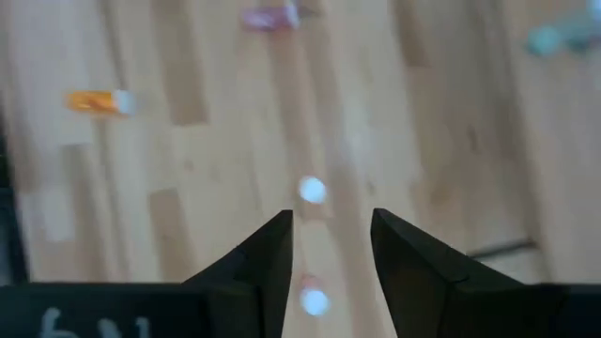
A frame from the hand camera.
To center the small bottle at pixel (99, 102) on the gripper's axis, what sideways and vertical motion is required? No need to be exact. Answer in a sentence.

The lateral and vertical move bringing the gripper in line with the small bottle at pixel (99, 102) is 252 millimeters left and 6 millimeters up.

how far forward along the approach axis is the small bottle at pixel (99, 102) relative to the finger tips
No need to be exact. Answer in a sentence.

Looking down the gripper's axis, the fingertips are behind the small bottle at pixel (99, 102) by 261 millimeters.

